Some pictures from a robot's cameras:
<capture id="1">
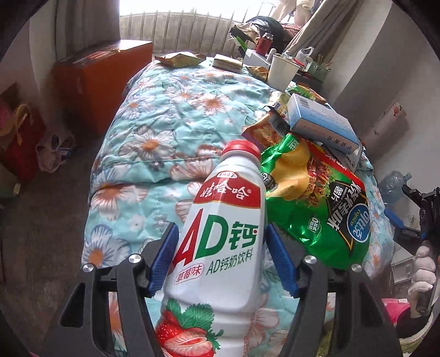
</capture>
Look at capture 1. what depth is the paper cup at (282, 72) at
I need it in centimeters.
30.4 cm
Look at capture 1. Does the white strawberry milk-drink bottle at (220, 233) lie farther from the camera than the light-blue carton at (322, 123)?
no
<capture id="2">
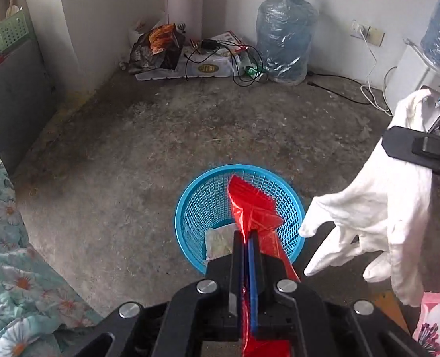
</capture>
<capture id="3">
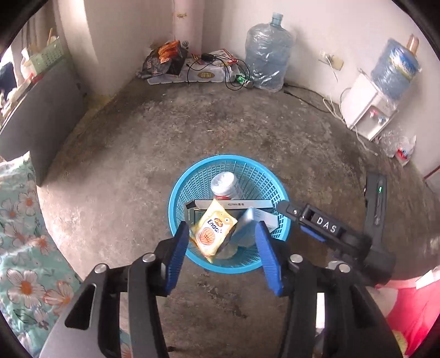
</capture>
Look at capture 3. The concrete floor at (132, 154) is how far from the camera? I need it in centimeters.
59.7 cm
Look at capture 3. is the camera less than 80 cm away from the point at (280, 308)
yes
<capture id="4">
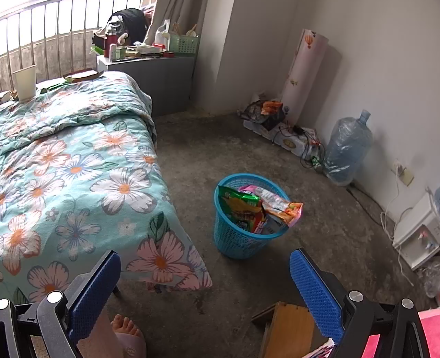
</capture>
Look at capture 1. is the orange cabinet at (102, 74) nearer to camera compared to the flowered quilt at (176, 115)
no
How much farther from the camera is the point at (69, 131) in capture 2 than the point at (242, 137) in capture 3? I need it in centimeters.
18.1 cm
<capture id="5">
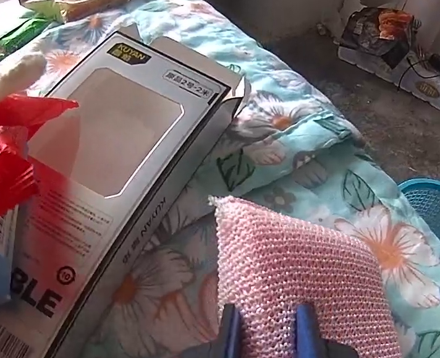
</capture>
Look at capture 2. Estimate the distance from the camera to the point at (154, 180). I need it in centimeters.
73.1 cm
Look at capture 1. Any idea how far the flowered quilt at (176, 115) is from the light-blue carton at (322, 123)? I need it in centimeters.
20.7 cm
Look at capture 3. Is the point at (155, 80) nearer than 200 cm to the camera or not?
yes
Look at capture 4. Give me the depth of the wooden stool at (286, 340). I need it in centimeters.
36.9 cm
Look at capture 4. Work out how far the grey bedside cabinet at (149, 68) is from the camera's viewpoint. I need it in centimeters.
103.3 cm
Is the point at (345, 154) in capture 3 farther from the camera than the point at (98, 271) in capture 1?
yes
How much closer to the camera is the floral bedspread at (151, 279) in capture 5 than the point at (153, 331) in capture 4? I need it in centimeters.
30.8 cm
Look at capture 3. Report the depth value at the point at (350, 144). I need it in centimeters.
74.5 cm
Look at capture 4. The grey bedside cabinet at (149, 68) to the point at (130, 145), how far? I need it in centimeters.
98.3 cm
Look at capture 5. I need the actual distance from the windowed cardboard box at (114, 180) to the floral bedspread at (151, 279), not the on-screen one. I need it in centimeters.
4.7 cm
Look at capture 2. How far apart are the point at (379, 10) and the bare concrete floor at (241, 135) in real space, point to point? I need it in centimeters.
90.2 cm
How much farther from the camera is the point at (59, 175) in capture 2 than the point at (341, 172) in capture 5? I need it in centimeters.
51.8 cm
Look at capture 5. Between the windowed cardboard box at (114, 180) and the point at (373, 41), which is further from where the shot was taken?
the point at (373, 41)
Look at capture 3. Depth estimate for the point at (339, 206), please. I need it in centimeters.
57.9 cm
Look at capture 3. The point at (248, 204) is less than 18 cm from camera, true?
no
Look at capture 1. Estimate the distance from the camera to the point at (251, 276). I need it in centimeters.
7.8 cm
